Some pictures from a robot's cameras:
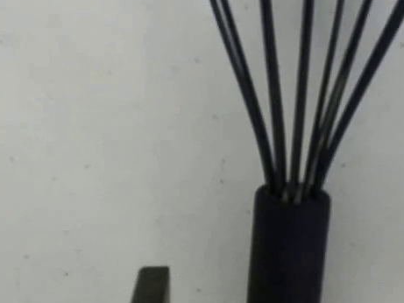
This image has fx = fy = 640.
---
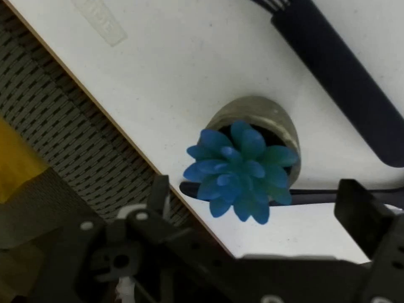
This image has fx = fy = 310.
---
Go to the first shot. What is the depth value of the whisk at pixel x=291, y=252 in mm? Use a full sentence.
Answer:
The estimated depth of the whisk at pixel x=291, y=252 from the camera is 184 millimetres.
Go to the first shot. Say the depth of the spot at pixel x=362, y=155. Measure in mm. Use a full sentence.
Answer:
The z-distance from the camera to the spot at pixel x=362, y=155 is 190 millimetres.
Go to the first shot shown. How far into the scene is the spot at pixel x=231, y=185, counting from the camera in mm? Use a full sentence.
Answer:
Measured from the camera, the spot at pixel x=231, y=185 is 205 millimetres away.
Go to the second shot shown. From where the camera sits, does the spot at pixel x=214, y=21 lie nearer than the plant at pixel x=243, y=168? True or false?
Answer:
False.
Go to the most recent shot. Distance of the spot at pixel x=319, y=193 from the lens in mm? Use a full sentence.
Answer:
The estimated depth of the spot at pixel x=319, y=193 from the camera is 237 millimetres.
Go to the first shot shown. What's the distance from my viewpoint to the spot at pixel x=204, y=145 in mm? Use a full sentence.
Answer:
From the look of it, the spot at pixel x=204, y=145 is 204 millimetres from the camera.
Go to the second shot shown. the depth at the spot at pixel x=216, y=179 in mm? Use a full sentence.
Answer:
The estimated depth of the spot at pixel x=216, y=179 from the camera is 174 millimetres.
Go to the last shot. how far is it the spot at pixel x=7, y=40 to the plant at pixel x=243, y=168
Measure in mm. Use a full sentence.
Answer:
The distance from the spot at pixel x=7, y=40 to the plant at pixel x=243, y=168 is 299 millimetres.
